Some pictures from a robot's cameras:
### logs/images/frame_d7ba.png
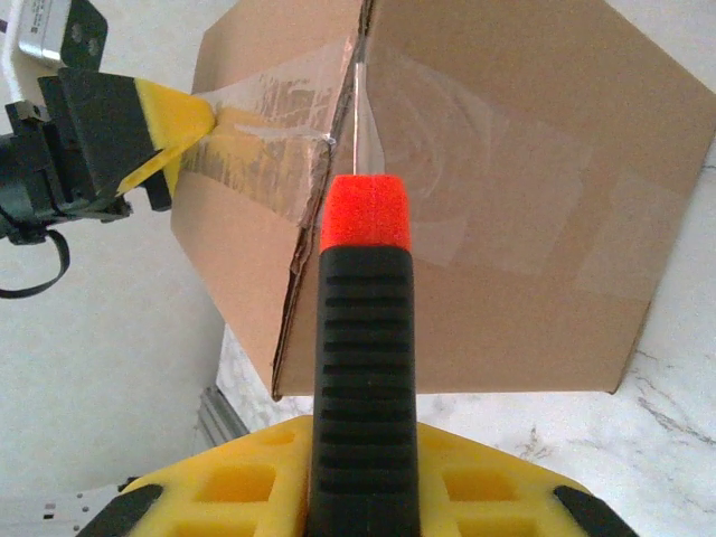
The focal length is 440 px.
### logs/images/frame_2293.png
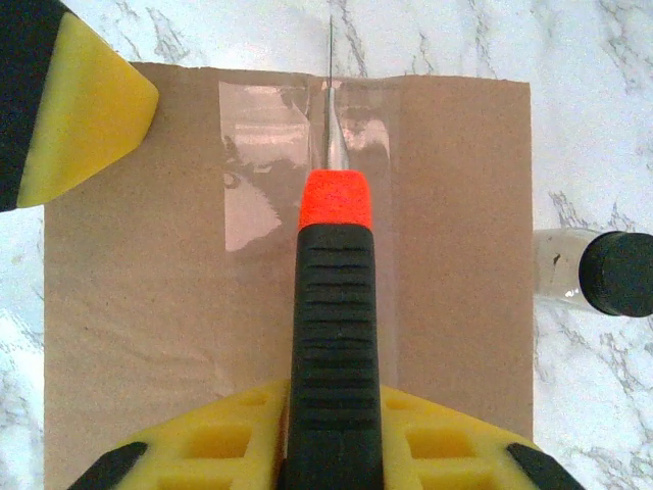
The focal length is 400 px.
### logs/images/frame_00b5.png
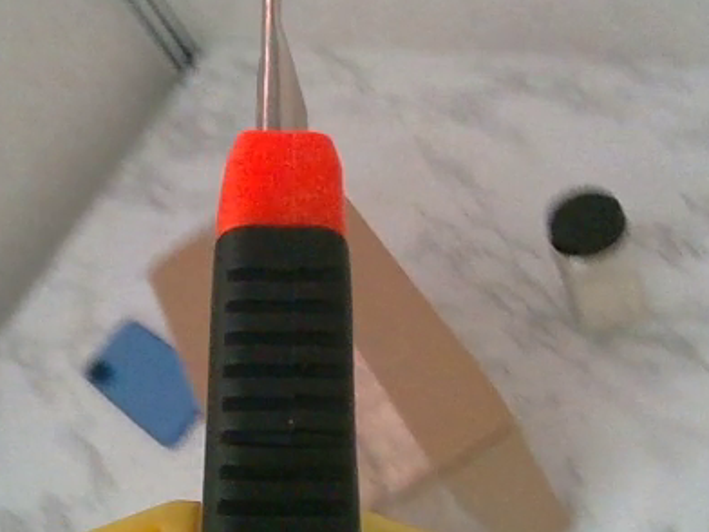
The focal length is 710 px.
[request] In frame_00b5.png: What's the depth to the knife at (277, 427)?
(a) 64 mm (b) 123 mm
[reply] a
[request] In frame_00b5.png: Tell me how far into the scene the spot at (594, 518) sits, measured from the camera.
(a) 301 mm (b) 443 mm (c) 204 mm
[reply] b
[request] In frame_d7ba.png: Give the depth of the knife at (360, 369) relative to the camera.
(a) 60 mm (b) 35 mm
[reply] a
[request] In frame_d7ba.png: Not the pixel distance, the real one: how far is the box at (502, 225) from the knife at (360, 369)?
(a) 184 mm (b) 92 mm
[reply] b
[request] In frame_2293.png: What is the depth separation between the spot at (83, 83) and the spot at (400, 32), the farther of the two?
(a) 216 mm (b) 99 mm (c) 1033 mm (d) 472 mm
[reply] a
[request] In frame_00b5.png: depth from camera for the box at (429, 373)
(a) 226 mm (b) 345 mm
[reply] b
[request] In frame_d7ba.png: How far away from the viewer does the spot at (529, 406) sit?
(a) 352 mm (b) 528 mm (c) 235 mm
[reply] c
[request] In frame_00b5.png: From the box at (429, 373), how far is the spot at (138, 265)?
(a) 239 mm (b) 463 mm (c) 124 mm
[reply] b
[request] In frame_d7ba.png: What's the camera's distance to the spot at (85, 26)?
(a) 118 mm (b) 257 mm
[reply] b
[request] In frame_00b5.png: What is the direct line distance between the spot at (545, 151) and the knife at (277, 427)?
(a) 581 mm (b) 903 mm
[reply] a
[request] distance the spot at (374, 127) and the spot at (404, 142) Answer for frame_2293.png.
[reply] 8 mm
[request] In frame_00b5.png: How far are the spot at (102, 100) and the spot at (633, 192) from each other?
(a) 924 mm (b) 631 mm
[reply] b
